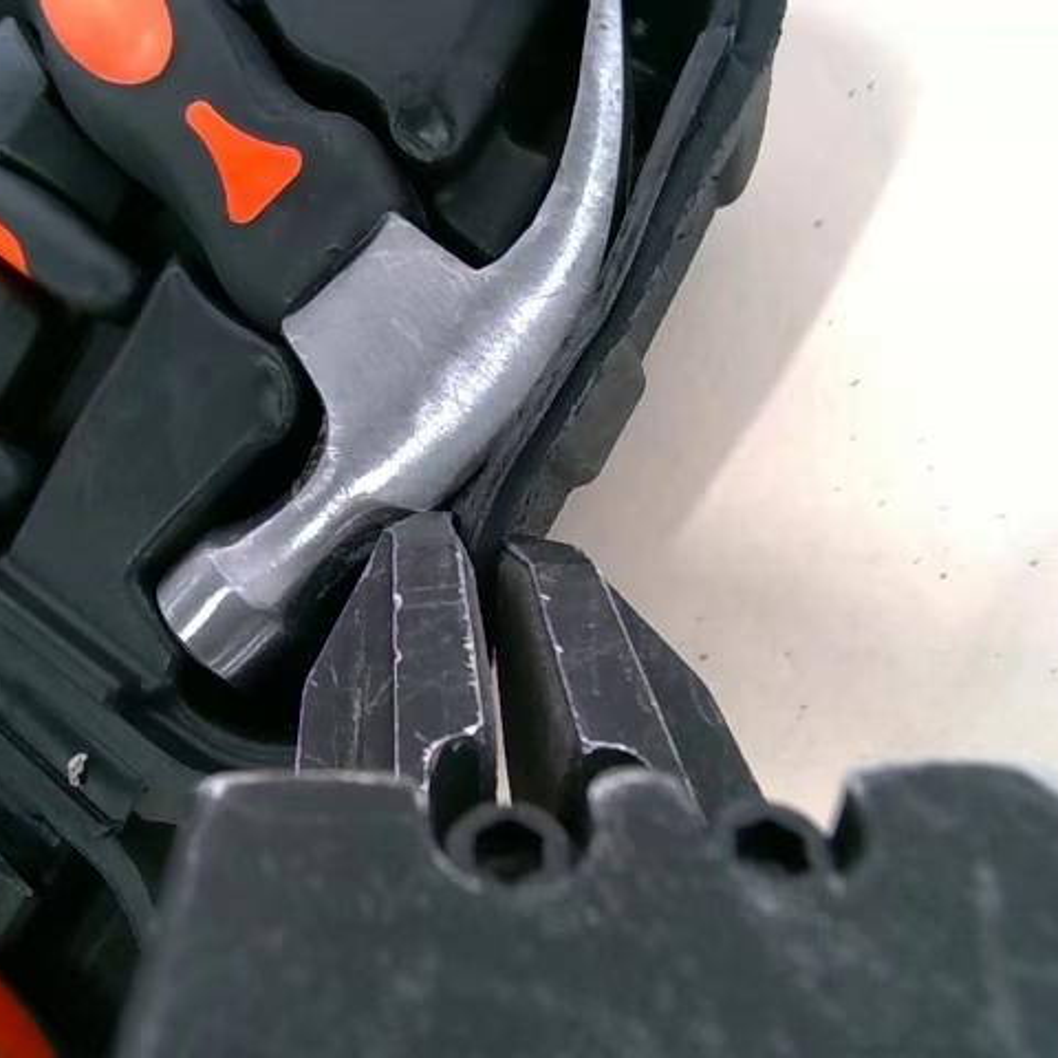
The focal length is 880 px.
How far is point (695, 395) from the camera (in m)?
0.14
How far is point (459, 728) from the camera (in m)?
0.07
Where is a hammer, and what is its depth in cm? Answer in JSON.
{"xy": [424, 355], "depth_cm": 10.7}
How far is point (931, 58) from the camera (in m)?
0.14
